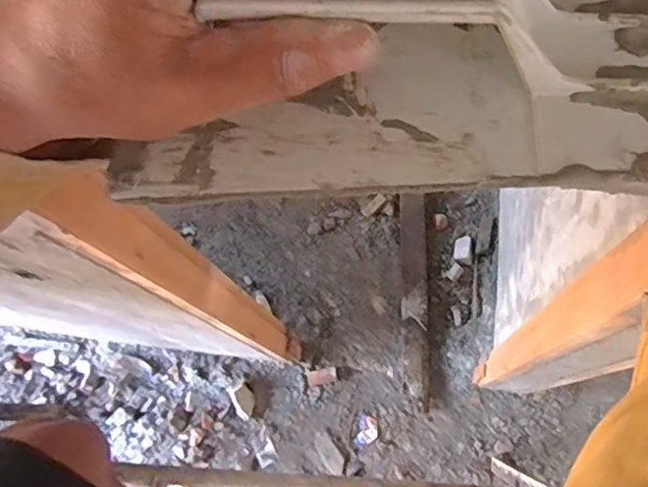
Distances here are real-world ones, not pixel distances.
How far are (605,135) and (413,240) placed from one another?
2391mm

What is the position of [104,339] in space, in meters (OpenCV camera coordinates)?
(-0.870, 0.374, 2.486)

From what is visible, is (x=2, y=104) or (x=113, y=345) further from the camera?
(x=113, y=345)

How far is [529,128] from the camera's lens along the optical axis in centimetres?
19.3

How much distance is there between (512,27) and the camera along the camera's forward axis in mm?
158

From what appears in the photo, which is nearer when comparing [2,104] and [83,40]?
[83,40]

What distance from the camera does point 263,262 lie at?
2.601 m

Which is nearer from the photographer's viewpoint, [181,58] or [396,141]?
[181,58]

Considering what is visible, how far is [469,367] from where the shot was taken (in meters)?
2.301

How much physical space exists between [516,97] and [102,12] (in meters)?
0.136

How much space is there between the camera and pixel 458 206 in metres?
2.553

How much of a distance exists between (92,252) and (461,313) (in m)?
1.776

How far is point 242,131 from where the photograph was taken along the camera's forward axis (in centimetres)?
20.8

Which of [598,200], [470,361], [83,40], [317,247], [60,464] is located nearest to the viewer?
[83,40]

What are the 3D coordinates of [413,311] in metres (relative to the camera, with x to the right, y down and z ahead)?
(0.390, 0.286, 2.399)

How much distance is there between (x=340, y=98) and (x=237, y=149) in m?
0.042

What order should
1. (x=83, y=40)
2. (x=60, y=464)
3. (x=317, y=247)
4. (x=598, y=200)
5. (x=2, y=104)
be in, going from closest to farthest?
1. (x=83, y=40)
2. (x=2, y=104)
3. (x=60, y=464)
4. (x=598, y=200)
5. (x=317, y=247)

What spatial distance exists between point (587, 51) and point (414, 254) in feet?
7.757

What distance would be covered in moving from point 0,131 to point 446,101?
5.68 inches

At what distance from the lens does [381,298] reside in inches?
98.79

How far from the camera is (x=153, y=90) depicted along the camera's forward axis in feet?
0.547

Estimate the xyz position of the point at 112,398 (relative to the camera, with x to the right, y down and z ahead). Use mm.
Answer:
(-826, 604, 2472)

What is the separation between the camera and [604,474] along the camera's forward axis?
0.819 feet
